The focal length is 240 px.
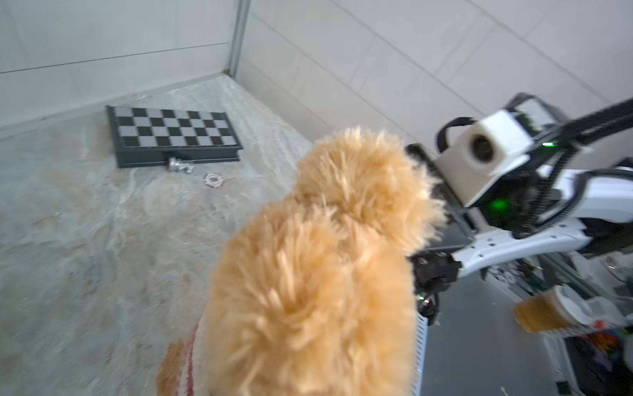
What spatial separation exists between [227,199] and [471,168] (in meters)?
0.442

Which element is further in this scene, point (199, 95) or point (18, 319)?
point (199, 95)

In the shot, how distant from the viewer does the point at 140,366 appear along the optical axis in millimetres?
280

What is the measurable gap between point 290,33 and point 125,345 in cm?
79.1

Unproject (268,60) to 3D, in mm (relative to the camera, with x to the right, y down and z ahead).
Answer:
(-160, -414, 791)

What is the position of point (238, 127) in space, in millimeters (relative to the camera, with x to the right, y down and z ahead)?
(-222, -181, 665)

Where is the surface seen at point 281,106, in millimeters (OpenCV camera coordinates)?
(-126, -296, 848)

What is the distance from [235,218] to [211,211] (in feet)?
0.165

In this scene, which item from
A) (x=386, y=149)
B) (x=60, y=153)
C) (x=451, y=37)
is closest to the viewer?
(x=386, y=149)

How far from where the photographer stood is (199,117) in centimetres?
56.0

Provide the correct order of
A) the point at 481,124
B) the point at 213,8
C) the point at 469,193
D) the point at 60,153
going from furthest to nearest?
the point at 213,8, the point at 60,153, the point at 469,193, the point at 481,124

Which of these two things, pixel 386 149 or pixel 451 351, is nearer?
pixel 386 149

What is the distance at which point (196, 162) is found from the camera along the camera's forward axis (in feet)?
1.707

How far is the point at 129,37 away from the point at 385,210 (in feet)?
2.275

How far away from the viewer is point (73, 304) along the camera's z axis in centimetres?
28.4

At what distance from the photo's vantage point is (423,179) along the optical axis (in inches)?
3.21

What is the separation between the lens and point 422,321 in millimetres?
548

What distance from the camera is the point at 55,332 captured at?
0.855 feet

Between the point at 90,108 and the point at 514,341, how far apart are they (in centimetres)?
115.7

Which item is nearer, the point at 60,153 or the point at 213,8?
the point at 60,153

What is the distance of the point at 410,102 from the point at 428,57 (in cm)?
10.1

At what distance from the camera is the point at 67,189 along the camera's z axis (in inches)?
14.38

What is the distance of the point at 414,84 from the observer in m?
0.673
